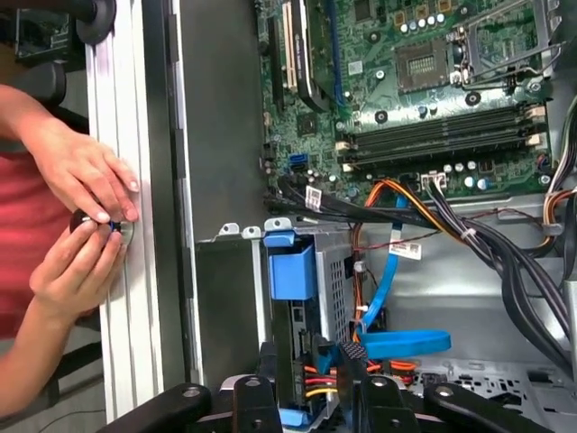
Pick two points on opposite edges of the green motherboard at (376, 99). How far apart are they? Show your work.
Physical size ~ 24.8 cm
Edge pixels: (263, 102), (548, 95)
Apparent size = sqrt((548 - 263)**2 + (102 - 95)**2) = 285 px
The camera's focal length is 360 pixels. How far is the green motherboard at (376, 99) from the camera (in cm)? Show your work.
Depth = focal length * physical size / apparent size = 360 * 24.8 / 285 = 31.3 cm
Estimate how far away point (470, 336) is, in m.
0.308
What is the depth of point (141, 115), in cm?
47.5
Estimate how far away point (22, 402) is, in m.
0.548
